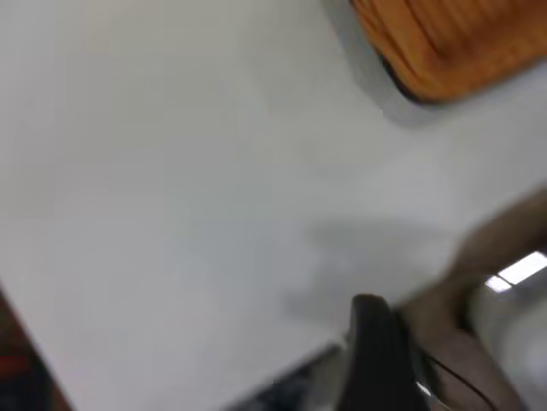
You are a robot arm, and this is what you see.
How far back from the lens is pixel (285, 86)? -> Measured from the camera, pixel (285, 86) is 21.3 inches away.
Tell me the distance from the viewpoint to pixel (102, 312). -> The z-distance from the camera to pixel (102, 312) is 22.6 inches.
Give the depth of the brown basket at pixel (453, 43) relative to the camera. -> The z-distance from the camera to the brown basket at pixel (453, 43) is 19.3 inches.
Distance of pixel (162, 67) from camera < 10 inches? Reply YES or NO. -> NO
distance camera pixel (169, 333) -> The picture puts pixel (169, 333) at a depth of 22.0 inches.
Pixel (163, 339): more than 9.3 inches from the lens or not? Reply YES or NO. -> YES
